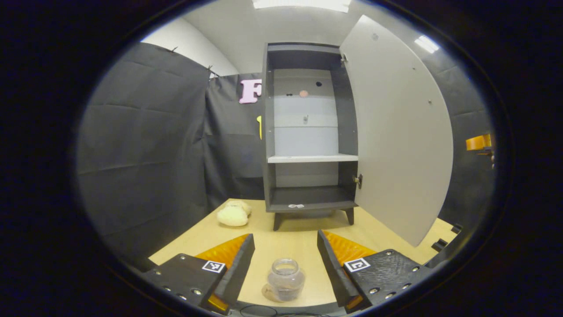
Q1. Which is closest to the camera between the spot at pixel (310, 108) and the spot at pixel (264, 179)?
A1. The spot at pixel (264, 179).

Q2. please estimate depth for the spot at pixel (326, 143)
A2. 73.7 centimeters.

Q3. What is the distance between the camera and the spot at pixel (232, 167)?
A3. 110.2 centimeters.

Q4. Order the spot at pixel (371, 168) and the spot at pixel (302, 263) by distance to the camera: which is closest?
A4. The spot at pixel (302, 263).

Q5. Could you check if the spot at pixel (234, 109) is closer to the camera than 93 centimeters?
A5. No.

Q6. Report the point-to-point distance between the spot at pixel (302, 263) and the spot at pixel (371, 168).
A6. 39.6 centimeters.

